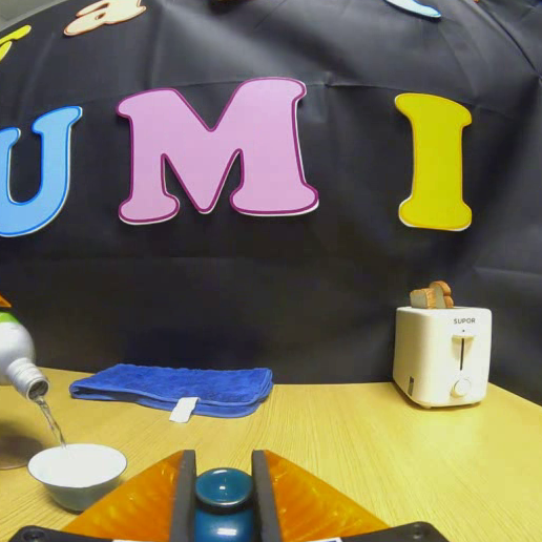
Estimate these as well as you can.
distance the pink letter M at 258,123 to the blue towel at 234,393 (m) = 0.504
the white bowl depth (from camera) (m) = 0.194
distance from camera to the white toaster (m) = 0.360
